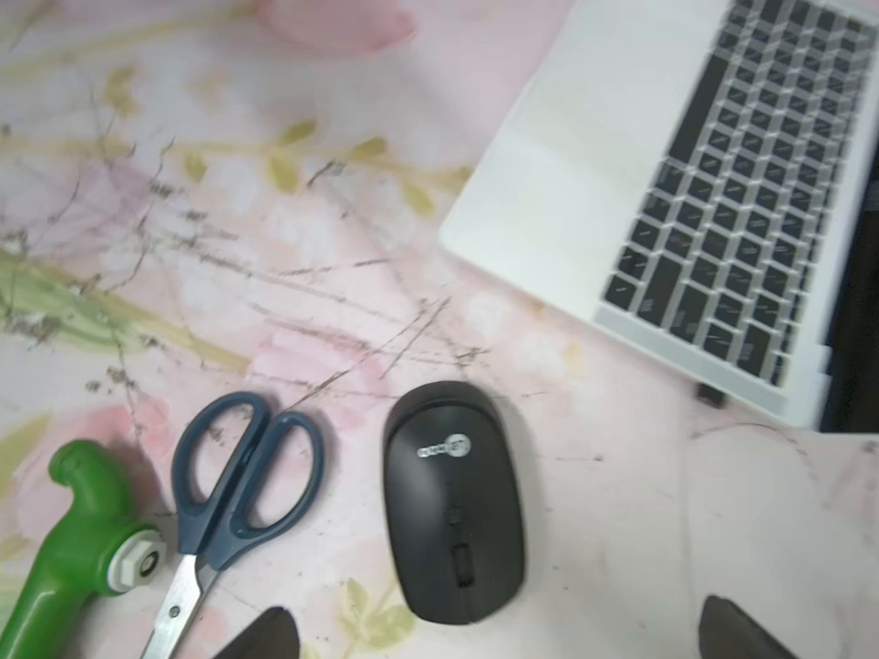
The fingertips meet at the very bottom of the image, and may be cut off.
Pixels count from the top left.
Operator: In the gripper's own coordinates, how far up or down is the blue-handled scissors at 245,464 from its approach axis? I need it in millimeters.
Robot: 33 millimeters down
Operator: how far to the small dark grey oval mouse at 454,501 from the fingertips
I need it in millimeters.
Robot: 89 millimeters
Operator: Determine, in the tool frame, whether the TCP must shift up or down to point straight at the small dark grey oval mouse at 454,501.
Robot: down
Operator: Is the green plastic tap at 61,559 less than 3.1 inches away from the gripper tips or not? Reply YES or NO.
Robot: NO
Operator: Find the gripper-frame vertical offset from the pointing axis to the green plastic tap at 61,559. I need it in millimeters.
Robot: 47 millimeters down
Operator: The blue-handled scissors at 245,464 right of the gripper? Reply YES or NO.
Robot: NO
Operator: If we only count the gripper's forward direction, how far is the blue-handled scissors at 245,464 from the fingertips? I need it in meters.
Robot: 0.098 meters
